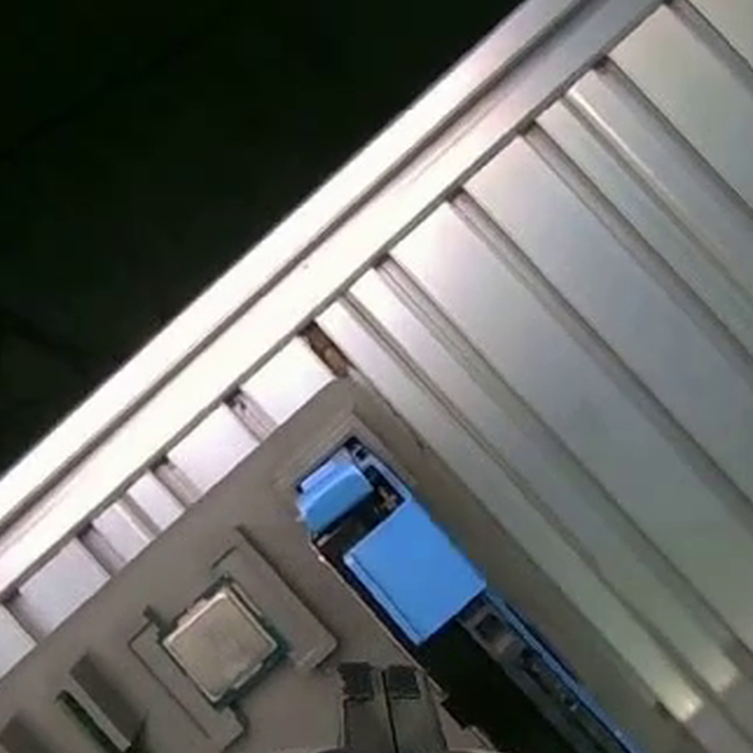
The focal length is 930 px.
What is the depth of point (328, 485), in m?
0.203
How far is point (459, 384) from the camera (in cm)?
36.5
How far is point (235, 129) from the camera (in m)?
1.201
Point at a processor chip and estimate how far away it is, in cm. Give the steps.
Pixel: (220, 644)
Opposite edges: (191, 609), (251, 681)
Span in the image = √((251 − 191)² + (681 − 609)²) = 94 px
Physical span ≈ 3.5 cm
Depth = focal length × physical span ÷ span in the image = 930 × 3.5 ÷ 94 = 34.6 cm
